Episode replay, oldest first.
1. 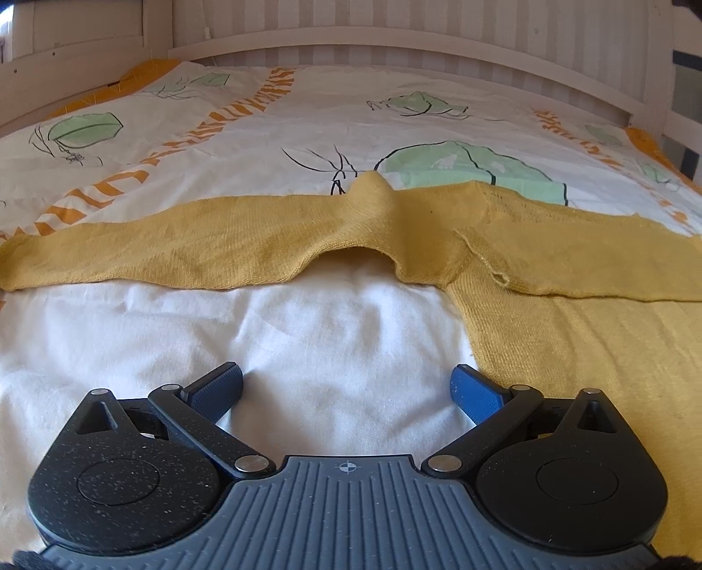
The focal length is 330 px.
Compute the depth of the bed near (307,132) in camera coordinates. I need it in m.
0.449 m, roughly.
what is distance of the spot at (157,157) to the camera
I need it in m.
Approximately 0.374 m.
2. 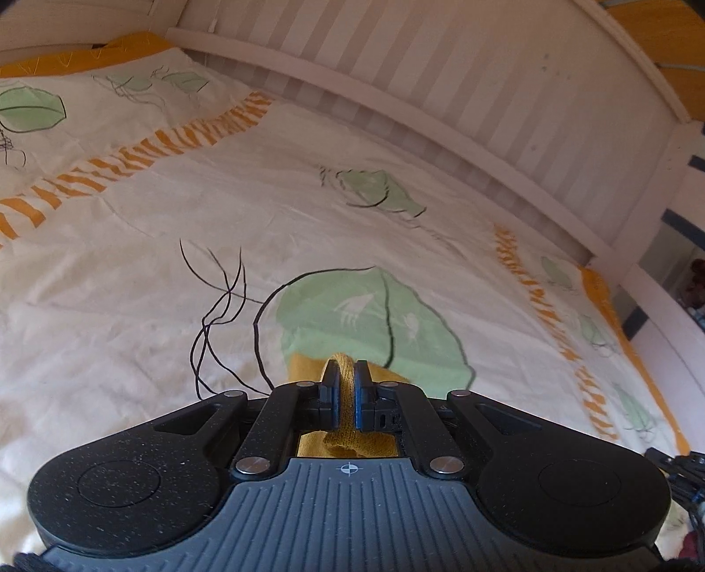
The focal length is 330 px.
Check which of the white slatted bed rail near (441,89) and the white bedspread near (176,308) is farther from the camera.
The white slatted bed rail is deeper.
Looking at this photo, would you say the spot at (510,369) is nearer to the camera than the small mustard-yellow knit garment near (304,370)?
no
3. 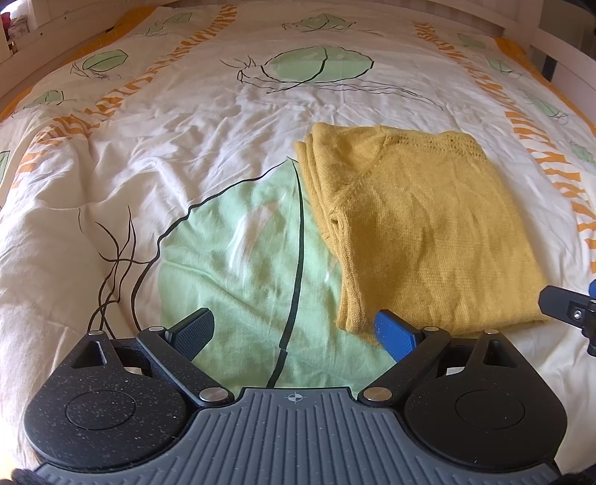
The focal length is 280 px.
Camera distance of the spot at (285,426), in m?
The camera is 0.051 m from the spot at (285,426).
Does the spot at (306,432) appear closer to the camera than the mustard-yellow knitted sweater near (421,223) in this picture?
yes
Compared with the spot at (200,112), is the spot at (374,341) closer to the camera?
yes
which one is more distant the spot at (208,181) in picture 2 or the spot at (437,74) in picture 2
I'd go with the spot at (437,74) in picture 2.
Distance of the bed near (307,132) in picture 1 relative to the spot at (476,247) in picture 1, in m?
The distance is about 0.354 m.
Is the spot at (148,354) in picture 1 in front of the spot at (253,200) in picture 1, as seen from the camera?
yes
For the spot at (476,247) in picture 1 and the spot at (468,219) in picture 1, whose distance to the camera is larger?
It would be the spot at (468,219) in picture 1.
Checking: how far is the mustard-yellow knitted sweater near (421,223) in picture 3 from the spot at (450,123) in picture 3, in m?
Approximately 0.265 m.
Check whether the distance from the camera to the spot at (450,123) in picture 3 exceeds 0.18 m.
yes
